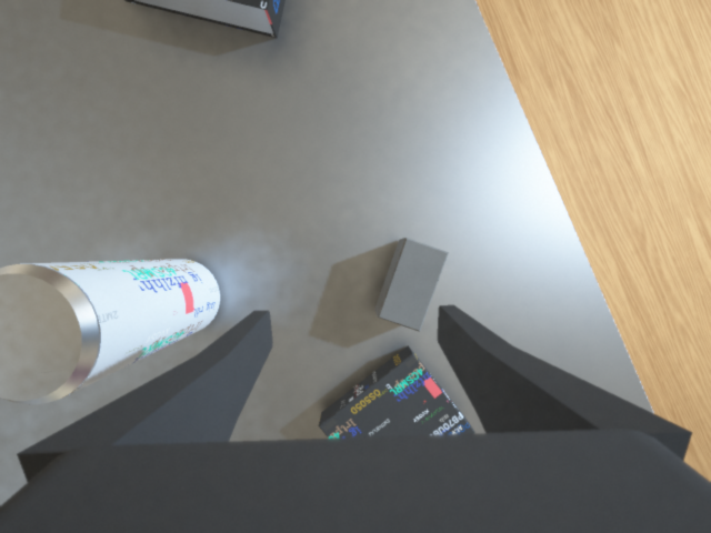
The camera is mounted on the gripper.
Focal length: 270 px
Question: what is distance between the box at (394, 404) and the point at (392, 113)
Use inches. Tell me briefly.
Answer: approx 9.7 inches

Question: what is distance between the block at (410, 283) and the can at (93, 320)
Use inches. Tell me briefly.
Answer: approx 7.2 inches

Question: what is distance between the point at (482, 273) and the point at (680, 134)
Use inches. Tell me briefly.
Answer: approx 54.9 inches

